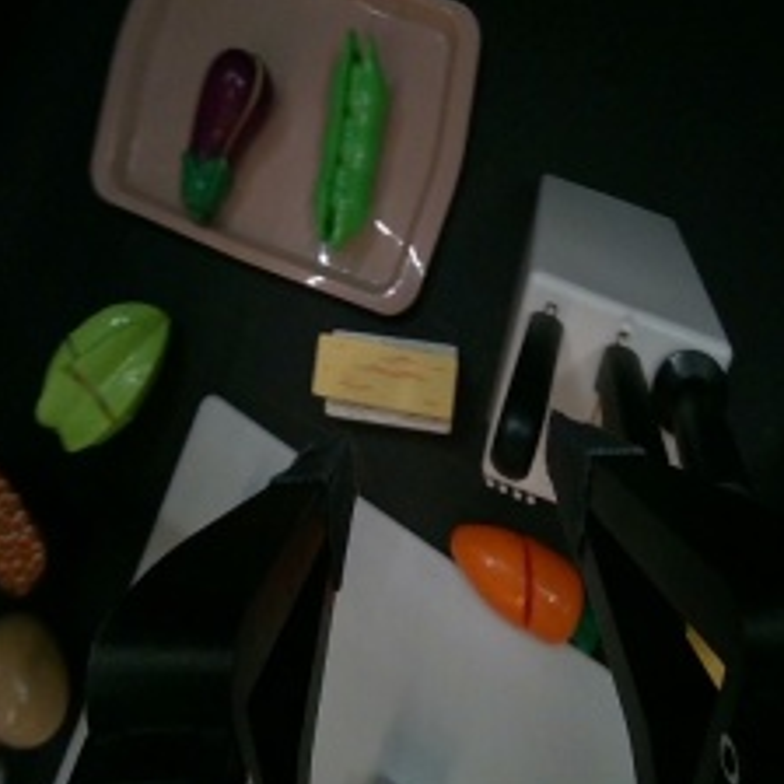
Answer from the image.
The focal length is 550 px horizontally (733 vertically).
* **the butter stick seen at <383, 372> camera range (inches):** 11.8
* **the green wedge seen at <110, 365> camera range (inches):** 12.3
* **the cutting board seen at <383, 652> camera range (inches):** 12.4
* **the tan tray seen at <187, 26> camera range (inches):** 14.1
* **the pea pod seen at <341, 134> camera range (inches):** 12.2
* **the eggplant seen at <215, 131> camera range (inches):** 12.4
